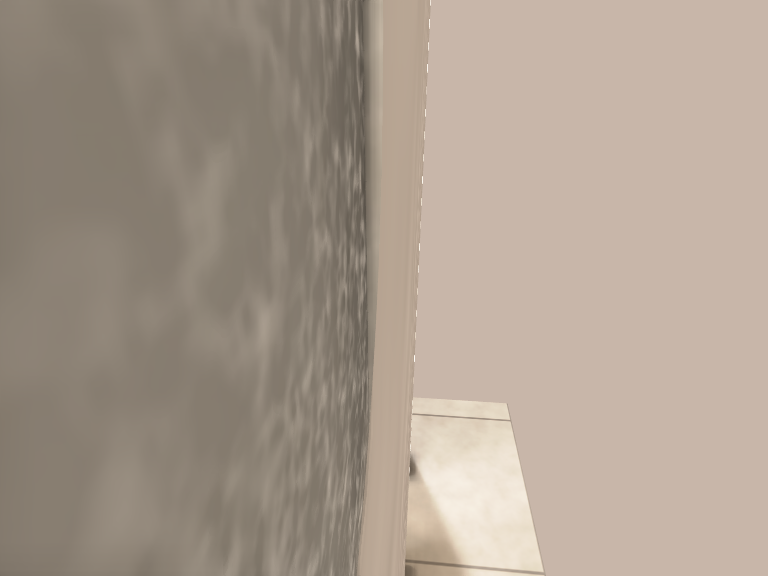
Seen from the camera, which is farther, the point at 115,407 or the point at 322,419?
the point at 322,419

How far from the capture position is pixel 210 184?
21.4cm

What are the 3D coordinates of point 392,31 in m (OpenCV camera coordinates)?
(0.000, -0.012, 0.022)

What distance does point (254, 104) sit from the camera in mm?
264

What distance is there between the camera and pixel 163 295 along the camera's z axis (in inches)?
7.03

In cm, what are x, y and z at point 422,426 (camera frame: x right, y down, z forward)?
(15.3, 54.9, 176.5)

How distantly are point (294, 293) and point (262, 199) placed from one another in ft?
0.339

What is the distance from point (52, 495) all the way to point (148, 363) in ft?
0.174

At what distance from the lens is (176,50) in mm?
180

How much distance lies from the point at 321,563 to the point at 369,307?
47.3cm

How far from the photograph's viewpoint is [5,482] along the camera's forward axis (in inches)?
4.43

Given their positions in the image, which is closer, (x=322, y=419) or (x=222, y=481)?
(x=222, y=481)

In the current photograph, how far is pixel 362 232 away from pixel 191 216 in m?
0.585

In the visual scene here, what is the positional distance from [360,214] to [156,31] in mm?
578

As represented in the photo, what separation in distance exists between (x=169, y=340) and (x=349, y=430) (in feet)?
1.918

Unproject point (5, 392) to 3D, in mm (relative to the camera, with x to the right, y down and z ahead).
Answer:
(-95, 26, 111)

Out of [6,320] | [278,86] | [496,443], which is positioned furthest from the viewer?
[496,443]

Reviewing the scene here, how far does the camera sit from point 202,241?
209 millimetres

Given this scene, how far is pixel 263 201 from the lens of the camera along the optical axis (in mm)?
286

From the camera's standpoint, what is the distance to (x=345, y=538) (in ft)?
2.427

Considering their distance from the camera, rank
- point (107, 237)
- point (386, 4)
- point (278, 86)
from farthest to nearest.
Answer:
point (278, 86)
point (107, 237)
point (386, 4)

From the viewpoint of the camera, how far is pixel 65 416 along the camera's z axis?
131mm

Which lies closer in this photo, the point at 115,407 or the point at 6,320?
the point at 6,320
